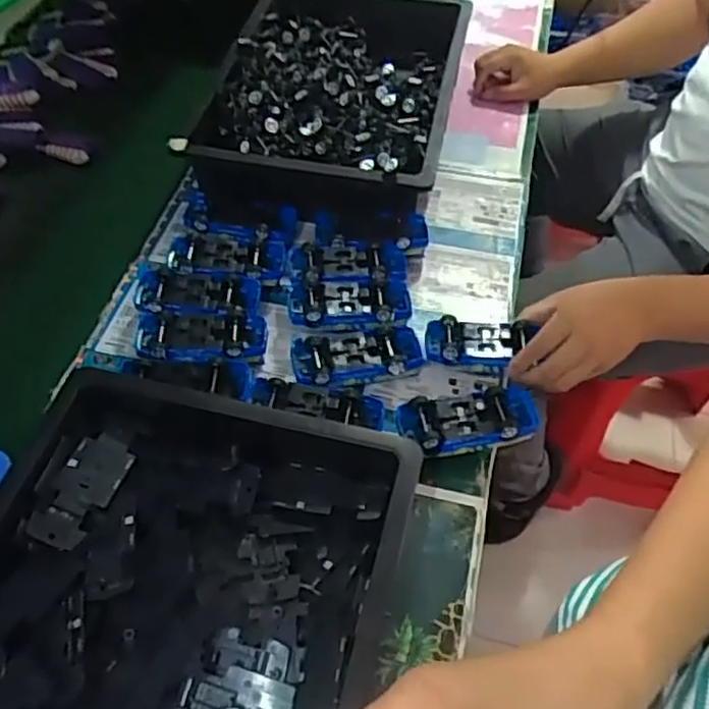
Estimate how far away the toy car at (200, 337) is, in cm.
70.9
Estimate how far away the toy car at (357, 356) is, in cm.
70.2
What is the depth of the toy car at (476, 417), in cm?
64.6
